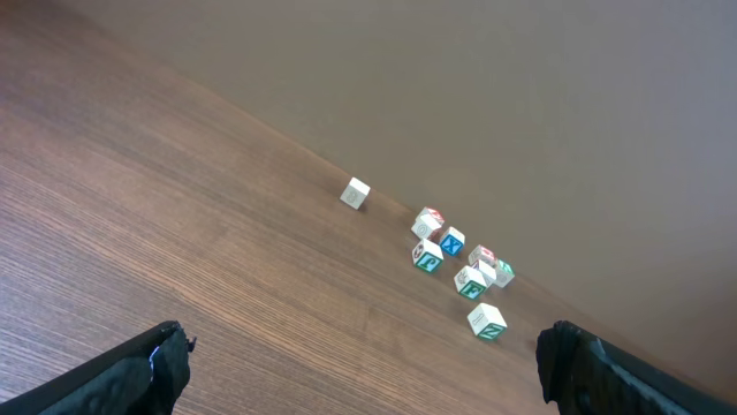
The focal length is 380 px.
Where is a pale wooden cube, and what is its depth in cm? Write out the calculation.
Position in the image: (472, 286)
Edge pixels: (459, 272), (480, 293)
Size in pixels = √((480 − 459)² + (293 − 272)²) = 30 px
Real size ≈ 4.0 cm
Distance from the camera = focal length × real size / size in pixels = 380 × 4.0 / 30 = 50.7 cm
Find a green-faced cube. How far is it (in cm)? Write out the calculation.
Position in the image: (487, 322)
Edge pixels: (474, 310), (499, 335)
Size in pixels = √((499 − 474)² + (335 − 310)²) = 35 px
Real size ≈ 4.1 cm
Distance from the camera = focal length × real size / size in pixels = 380 × 4.1 / 35 = 44.5 cm
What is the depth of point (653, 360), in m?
0.745
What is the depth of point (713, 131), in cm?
55.3
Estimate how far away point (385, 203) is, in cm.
62.2
